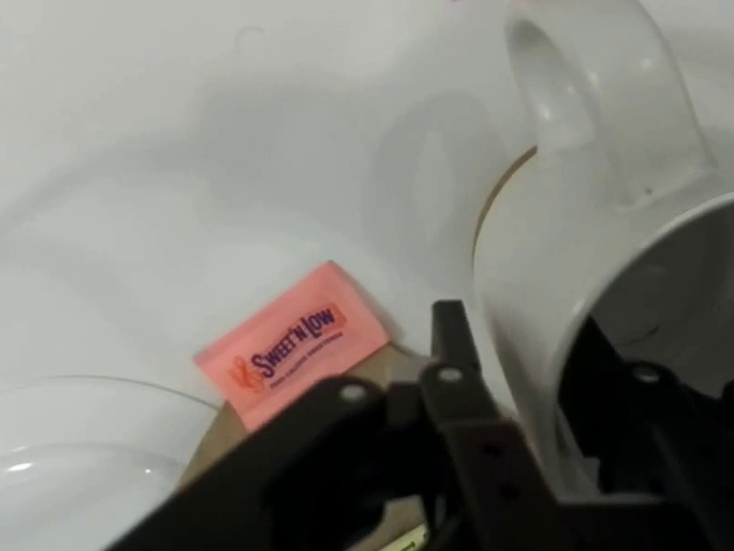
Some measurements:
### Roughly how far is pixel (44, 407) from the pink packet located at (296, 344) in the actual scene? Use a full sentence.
A straight line from pixel (44, 407) to the pink packet located at (296, 344) would be 9.4 centimeters long.

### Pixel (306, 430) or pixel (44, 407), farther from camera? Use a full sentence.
Of pixel (306, 430) and pixel (44, 407), the camera is farther from pixel (44, 407).

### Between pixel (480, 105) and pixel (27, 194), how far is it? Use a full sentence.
Pixel (27, 194) and pixel (480, 105) are 14.9 centimeters apart.

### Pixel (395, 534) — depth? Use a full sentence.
The distance between the lens and pixel (395, 534) is 26.5 centimeters.

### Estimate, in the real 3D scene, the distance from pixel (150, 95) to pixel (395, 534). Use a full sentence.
From pixel (150, 95) to pixel (395, 534) it is 18.4 centimeters.

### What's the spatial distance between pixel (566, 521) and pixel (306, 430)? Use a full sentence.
The vector from pixel (566, 521) to pixel (306, 430) has a length of 4.2 centimeters.

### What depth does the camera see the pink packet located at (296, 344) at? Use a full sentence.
The pink packet located at (296, 344) has a depth from the camera of 23.6 centimeters.

